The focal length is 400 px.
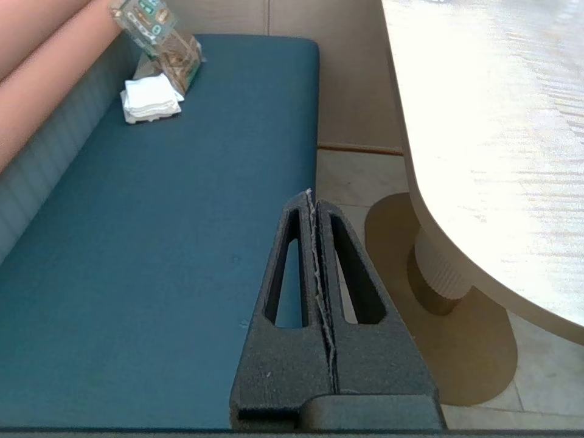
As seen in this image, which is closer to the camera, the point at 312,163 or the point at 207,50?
the point at 312,163

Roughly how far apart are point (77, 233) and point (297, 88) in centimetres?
69.3

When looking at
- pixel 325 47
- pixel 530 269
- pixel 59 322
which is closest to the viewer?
pixel 530 269

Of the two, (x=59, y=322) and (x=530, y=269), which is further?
(x=59, y=322)

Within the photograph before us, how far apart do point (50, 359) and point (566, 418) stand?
1144 millimetres

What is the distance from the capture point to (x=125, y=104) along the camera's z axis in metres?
0.94

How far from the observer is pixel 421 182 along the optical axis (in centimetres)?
37.9

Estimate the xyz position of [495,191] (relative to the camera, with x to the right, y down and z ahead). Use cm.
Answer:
(19.1, -2.6, 37.7)

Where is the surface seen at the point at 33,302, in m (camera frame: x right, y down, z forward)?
(-0.412, 0.133, 0.603)

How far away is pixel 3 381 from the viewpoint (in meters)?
0.52

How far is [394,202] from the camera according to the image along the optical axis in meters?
1.41

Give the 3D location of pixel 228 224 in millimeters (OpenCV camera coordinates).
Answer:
(-120, 10, 739)

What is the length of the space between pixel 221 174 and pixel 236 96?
0.32 meters

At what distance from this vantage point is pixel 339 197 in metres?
1.50

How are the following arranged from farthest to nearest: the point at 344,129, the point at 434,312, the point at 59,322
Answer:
the point at 344,129
the point at 434,312
the point at 59,322

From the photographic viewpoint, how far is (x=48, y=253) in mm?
672

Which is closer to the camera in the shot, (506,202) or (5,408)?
(506,202)

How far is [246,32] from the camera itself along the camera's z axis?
1.38 m

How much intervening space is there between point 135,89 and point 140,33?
0.438ft

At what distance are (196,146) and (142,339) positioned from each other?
479 millimetres

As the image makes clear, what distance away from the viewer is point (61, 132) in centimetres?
82.0

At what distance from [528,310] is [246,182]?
0.60m

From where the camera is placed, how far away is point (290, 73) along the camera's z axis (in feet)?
3.81
